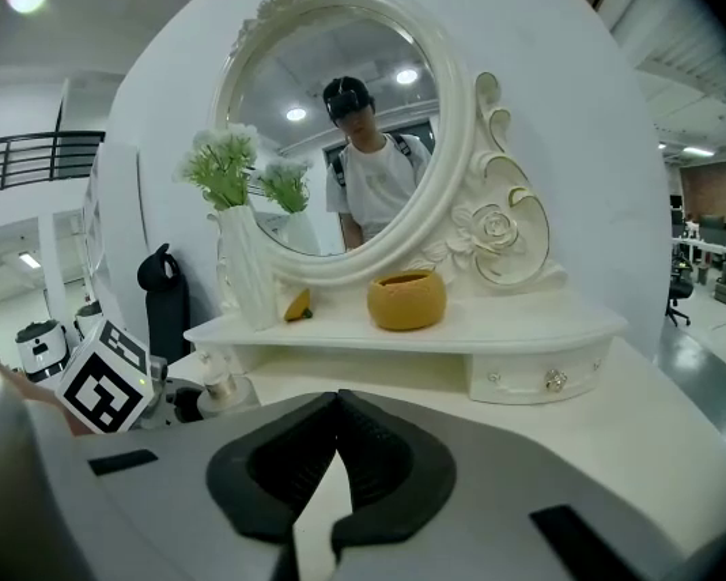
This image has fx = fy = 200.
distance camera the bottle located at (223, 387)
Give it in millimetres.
167 millimetres
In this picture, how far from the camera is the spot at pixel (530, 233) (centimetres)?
23.4 centimetres
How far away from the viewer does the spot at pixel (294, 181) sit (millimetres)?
423 millimetres
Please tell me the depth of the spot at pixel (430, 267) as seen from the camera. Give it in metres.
0.297 metres
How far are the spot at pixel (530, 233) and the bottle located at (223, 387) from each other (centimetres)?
41.0 centimetres
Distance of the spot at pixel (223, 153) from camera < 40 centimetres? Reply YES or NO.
YES
